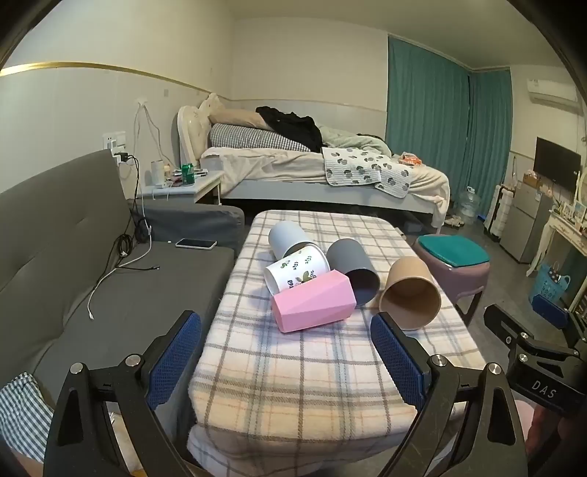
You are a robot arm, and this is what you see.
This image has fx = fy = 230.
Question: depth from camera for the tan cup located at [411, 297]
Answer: Approximately 320 mm

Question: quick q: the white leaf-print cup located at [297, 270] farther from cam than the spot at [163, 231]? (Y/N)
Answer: N

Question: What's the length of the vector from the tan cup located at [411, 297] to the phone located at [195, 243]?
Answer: Approximately 776 mm

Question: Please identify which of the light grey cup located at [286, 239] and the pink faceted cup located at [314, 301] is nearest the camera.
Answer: The pink faceted cup

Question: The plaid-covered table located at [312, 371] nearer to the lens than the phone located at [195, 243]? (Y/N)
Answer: Y

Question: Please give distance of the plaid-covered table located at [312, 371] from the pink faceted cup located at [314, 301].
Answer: Approximately 82 mm

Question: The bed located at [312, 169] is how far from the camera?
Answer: Approximately 1459 mm

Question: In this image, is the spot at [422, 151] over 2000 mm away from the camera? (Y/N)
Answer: Y

